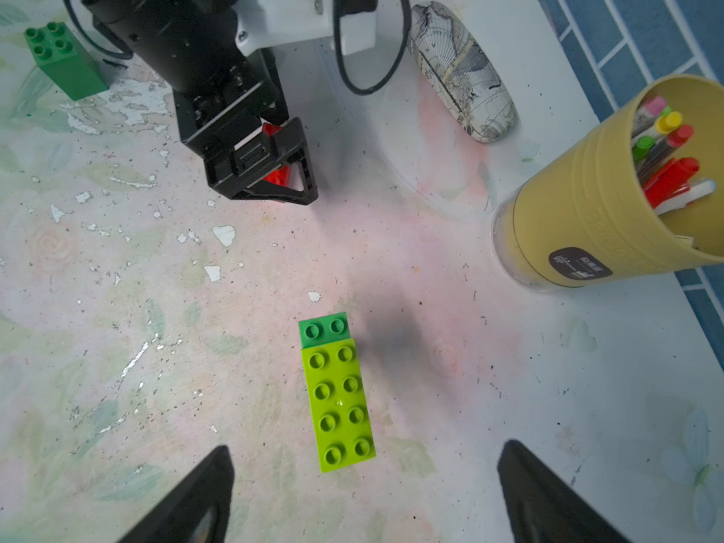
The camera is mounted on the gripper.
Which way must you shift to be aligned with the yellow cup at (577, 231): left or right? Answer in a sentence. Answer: Measured against the claw, the yellow cup at (577, 231) lies right.
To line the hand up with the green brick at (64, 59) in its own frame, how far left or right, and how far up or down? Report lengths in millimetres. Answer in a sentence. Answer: In the gripper's frame, pointing the fingers straight at the green brick at (64, 59) calls for a shift of 253 mm to the left and 128 mm up.
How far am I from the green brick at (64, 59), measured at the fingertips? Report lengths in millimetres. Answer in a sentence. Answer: The gap from the gripper tips to the green brick at (64, 59) is around 373 mm.
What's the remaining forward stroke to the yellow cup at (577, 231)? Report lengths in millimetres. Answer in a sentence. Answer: Ignoring sideways offset, the yellow cup at (577, 231) is ahead of the fingertips along the gripper's pointing direction by 156 mm.
